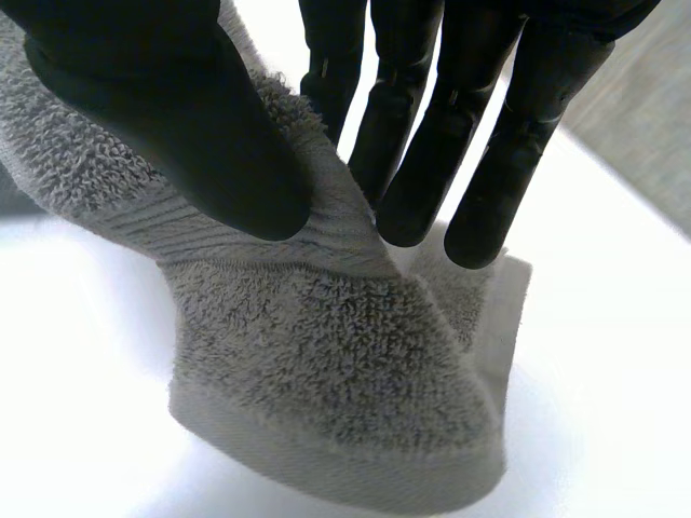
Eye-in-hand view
**How far does the camera sit from the spot at (76, 431)?
A. 22.0 cm B. 37.4 cm C. 63.6 cm D. 108.0 cm**
A. 22.0 cm

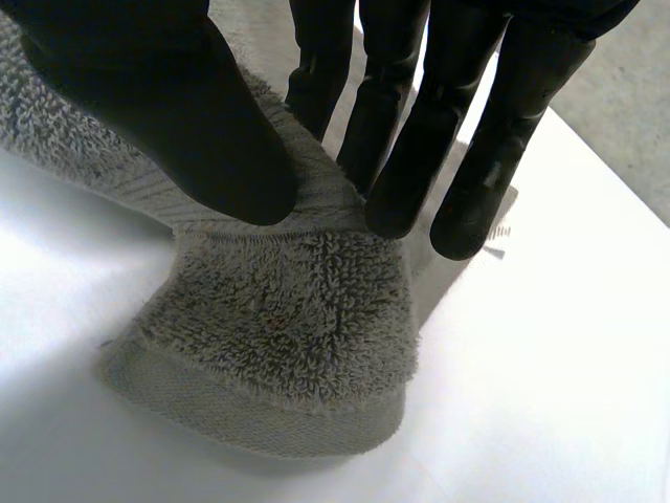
**How far does the camera sit from the spot at (121, 268)?
A. 16.2 cm B. 9.7 cm**
A. 16.2 cm

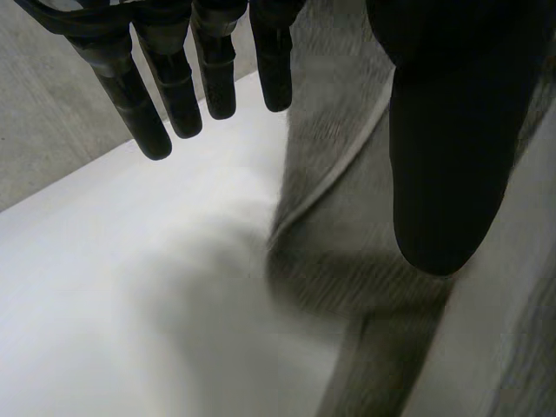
**How far does the camera sit from the spot at (95, 167)?
A. 54.8 cm B. 38.4 cm**
A. 54.8 cm

